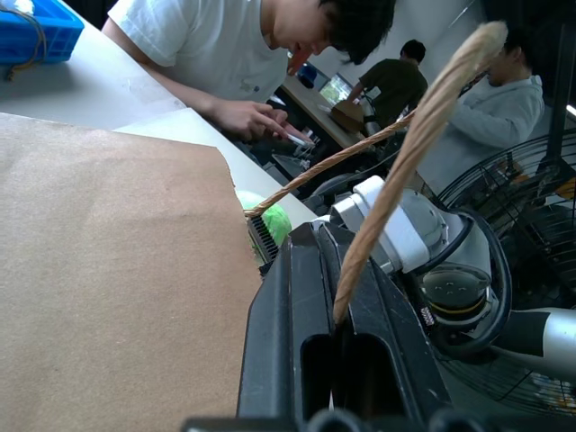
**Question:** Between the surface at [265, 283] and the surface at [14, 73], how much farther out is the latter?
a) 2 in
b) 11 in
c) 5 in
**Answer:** b) 11 in

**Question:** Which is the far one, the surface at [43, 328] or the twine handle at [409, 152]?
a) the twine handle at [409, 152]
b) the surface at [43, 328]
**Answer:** b) the surface at [43, 328]

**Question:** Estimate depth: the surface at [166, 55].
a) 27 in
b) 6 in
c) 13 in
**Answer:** a) 27 in

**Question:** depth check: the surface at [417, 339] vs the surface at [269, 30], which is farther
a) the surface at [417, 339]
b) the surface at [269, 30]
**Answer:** b) the surface at [269, 30]

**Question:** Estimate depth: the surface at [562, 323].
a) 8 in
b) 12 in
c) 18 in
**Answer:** b) 12 in

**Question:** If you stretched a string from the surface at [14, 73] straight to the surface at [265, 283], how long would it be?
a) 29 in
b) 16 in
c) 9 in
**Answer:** b) 16 in

